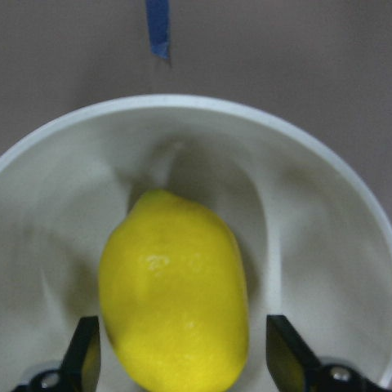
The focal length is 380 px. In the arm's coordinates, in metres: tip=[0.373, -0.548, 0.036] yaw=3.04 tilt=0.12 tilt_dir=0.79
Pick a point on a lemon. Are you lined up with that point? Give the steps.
Lemon: at (172, 294)
Spot straight below the gripper: (181, 332)
Error right in the image ~ -0.003 m
Error up in the image ~ 0.027 m
Image right, in the arm's axes = (cos(yaw), sin(yaw)) = (cos(3.04), sin(3.04)) = (-0.995, 0.101)
Image up, in the arm's axes = (-sin(yaw), cos(yaw)) = (-0.101, -0.995)
Move = error right * image right + error up * image up = -0.003 * (-0.995, 0.101) + 0.027 * (-0.101, -0.995) = (0.000, -0.027) m
Target = tip + move = (0.373, -0.548) + (0.000, -0.027) = (0.373, -0.575) m
Distance to move = sqrt(0.000**2 + (-0.027)**2) = 0.027 m
Lined up (within 0.02 m)? 0.027 >= 0.02, so no
